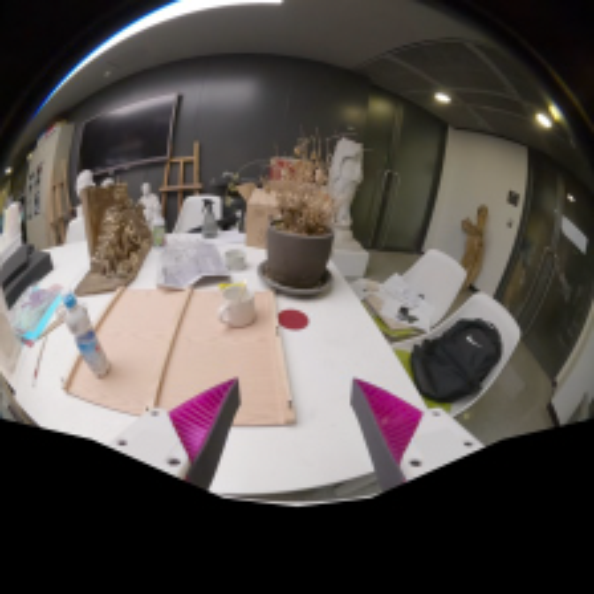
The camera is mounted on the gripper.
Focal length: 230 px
Is the white table located at (319, 372) less than 800 mm away from where the picture was taken?
Yes
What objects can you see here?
There is a bottle, a mug, a wooden board, a potted dry plant, a spray bottle, papers, statues, chairs and a backpack.
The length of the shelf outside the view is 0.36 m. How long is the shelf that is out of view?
0.36 m
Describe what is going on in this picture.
A gripper with two magenta-lined fingers is held over a cluttered white table in a room with statues, easels and white chairs.
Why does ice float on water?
Ice is less dense than liquid water because water expands when it freezes.
Is the small white cup located at (237, 306) nearer to the camera than the small red disc located at (293, 319), or the other way round? Answer in a sentence.
In the comparison between the small red disc located at (293, 319) and the small white cup located at (237, 306), the closer to the camera is the small white cup.
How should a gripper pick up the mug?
Grip its sides or handle, keeping it upright.
